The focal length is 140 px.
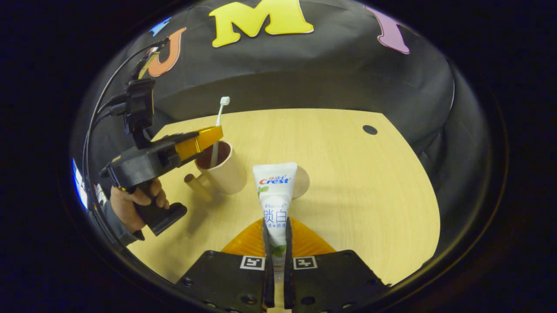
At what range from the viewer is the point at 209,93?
42.6 centimetres

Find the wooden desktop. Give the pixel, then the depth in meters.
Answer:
(370, 195), 0.249 meters

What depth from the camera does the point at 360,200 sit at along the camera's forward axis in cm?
24.8

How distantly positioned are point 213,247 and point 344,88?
2.023 ft

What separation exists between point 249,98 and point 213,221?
45.5 centimetres

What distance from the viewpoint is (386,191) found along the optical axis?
0.244 meters

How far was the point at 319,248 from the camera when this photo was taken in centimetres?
7.8

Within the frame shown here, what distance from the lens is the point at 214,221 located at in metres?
0.254

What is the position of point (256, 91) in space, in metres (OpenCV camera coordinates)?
(-0.083, -0.273, 0.425)

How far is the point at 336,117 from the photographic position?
0.446 metres

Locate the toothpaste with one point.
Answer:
(275,204)

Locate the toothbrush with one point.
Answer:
(215, 154)

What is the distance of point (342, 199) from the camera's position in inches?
10.15

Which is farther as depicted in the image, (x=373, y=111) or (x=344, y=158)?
(x=373, y=111)

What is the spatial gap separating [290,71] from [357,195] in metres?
0.435

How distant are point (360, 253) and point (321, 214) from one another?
129mm

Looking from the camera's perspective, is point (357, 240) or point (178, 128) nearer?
point (357, 240)

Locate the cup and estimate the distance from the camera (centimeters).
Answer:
[223, 169], 22.6 centimeters

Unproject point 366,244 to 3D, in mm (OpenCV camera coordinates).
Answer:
(166, 182, 180)

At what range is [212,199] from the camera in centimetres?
28.9
